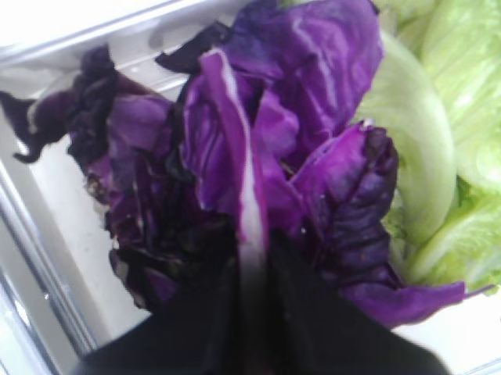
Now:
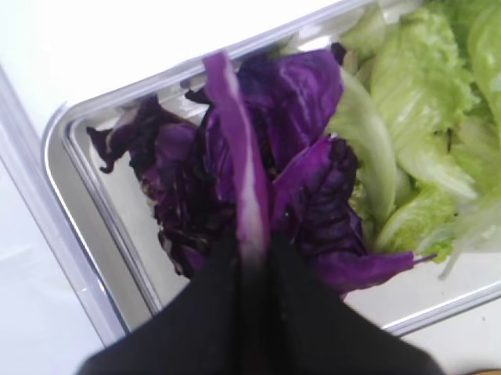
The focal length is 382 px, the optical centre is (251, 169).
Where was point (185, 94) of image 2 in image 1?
[156, 59]
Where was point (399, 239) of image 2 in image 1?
[444, 265]
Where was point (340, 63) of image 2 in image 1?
[377, 20]
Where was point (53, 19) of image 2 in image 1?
out of view
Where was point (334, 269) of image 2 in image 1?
[359, 307]
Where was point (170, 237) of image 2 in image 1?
[126, 259]
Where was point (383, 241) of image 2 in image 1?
[423, 268]
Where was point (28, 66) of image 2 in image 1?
out of view
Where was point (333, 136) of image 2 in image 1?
[367, 123]
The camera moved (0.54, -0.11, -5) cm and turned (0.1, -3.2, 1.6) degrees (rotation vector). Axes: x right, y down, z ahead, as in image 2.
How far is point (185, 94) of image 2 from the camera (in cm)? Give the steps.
In image 1: (156, 59)
Lens distortion: small
Without the rotation = (156, 59) rotated by (-0.1, 3.2, -1.6) degrees = (175, 63)
Parallax in y = 63 - 94 = -31 px
Pixels from centre = 63 - 169 = -106 px
Depth = (focal length * move down - pixels from centre * move ahead) / parallax = (382 * (-0.11) - (-106) * (-5)) / (-31) = (-42.02 - 530) / (-31) = -572.02 / (-31) = 18.5 cm
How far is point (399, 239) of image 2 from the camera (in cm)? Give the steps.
In image 1: (444, 265)
Lens distortion: small
Without the rotation = (444, 265) rotated by (-0.1, 3.2, -1.6) degrees = (474, 263)
Parallax in x = 474 - 399 = 75 px
Pixels from centre = 474 - 251 = 223 px
Depth = (focal length * move right - pixels from centre * move ahead) / parallax = (382 * 0.54 - 223 * (-5)) / 75 = (206.28 - (-1115)) / 75 = 1321.28 / 75 = 17.6 cm
